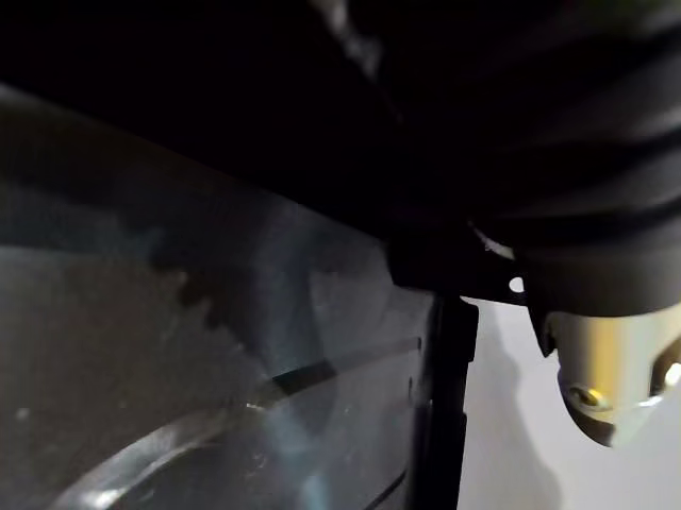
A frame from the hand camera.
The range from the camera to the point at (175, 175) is 71 mm.
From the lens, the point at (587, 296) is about 87 mm away.
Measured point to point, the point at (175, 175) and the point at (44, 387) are 46 mm apart.
